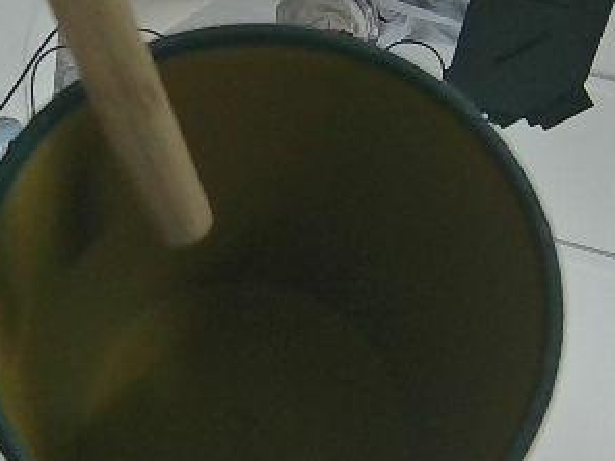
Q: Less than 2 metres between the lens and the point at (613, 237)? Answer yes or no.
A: No
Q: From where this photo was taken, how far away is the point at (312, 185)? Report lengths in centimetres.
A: 16.2
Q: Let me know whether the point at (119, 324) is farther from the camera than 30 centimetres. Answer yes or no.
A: No
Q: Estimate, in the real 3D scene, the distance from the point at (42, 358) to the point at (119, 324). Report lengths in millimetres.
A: 26
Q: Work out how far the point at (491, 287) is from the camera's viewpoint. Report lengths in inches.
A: 5.6
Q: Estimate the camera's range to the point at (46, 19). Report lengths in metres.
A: 1.015
